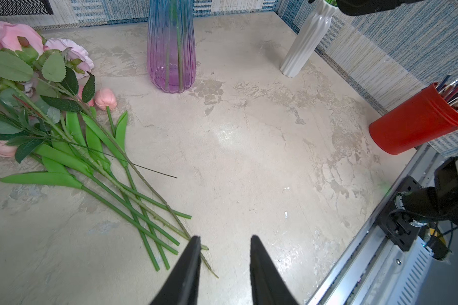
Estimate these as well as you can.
**Question:** Suppose the picture is drawn on a screen starting at its bottom row. Which shows up first, the stem at (x=89, y=191) or the pink flower at (x=105, y=97)?
**Answer:** the stem

**Question:** Is the strip of image to the left of the stem at (x=89, y=191) narrower than the strip to its right?
**Answer:** yes

